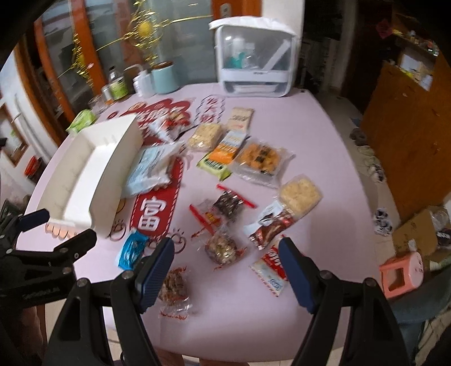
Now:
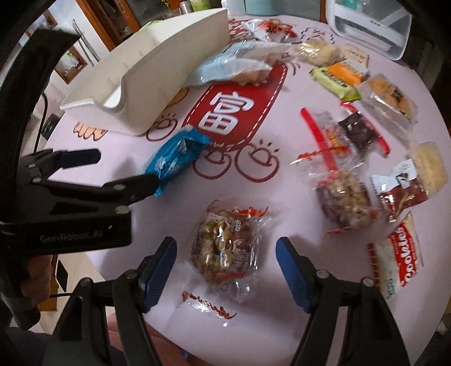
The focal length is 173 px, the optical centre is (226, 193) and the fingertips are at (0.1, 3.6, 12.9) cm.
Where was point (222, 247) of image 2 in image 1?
[171, 286]
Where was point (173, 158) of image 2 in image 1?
[132, 252]
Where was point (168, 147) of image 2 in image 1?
[127, 246]
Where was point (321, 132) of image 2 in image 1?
[203, 216]
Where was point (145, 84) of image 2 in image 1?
[100, 207]
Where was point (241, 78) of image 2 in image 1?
[154, 187]
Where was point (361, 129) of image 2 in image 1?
[229, 202]
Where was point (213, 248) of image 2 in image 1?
[167, 287]
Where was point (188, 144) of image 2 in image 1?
[137, 242]
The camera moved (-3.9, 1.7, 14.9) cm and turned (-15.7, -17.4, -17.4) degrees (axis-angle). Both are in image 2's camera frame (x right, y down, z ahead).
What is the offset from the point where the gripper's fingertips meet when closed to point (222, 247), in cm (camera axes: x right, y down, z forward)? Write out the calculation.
Same point in image 1: (171, 286)
Lens distortion: too large to triangulate
Depth by eye: about 11.0 cm
Right of the camera = (x - centre x) * depth / focal length = (222 - 226) * 11.0 / 173 = -0.3 cm
Down from the camera = (y - centre y) * depth / focal length = (247 - 193) * 11.0 / 173 = 3.4 cm
Offset = (right, down, depth) - fingertips = (-0.3, 3.4, 11.0) - (0.1, 3.6, 12.9) = (-0.4, -0.2, -1.9) cm
If I closed now, would that point be between the fingertips? yes
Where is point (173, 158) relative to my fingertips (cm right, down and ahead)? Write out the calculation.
Same point in image 1: (132, 252)
Lens distortion: too large to triangulate
Depth by eye: about 15.4 cm
Right of the camera: about -4.9 cm
Down from the camera: about -3.3 cm
Offset = (right, down, depth) - fingertips = (-4.9, -3.3, 15.4) - (0.1, 3.6, 12.9) = (-5.0, -6.9, 2.5) cm
If I closed now, would that point be between the fingertips? no
